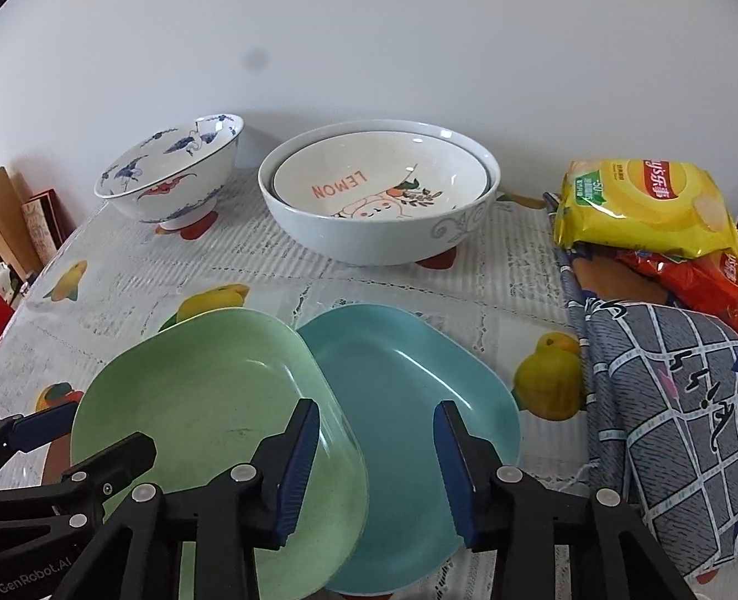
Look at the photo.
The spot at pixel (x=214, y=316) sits 16.1 cm from the camera.
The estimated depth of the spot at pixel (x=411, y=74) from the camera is 29.9 cm.
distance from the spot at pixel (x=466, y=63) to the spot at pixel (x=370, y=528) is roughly 39.2 cm
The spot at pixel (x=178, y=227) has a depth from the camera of 32.7 cm.
